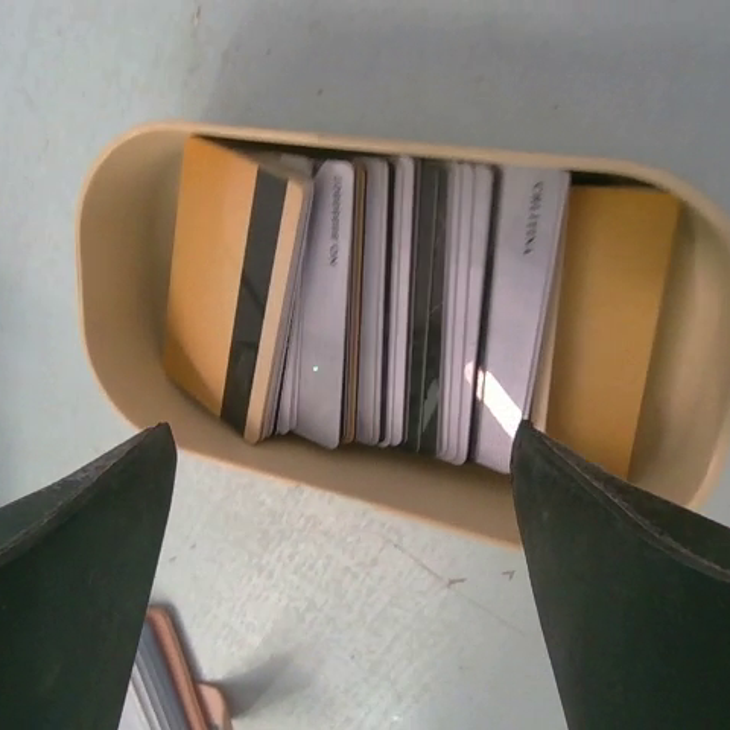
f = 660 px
To put the white card seen at (x=517, y=291) dead centre, is aiming the camera a bit more to the left the correct fix?
no

If the credit cards seen at (x=414, y=291) were moved halfway toward the orange striped card seen at (x=222, y=291), would it then be right of the orange striped card seen at (x=222, y=291) in the camera's view?
yes

Which of the image's two halves, right or left, should you print if you want the plain orange card seen at (x=610, y=320) in the print?
right

Which side of the credit cards seen at (x=414, y=291) needs a block so the plain orange card seen at (x=610, y=320) can't slide sideways into it, left or right, from the camera's view?
right

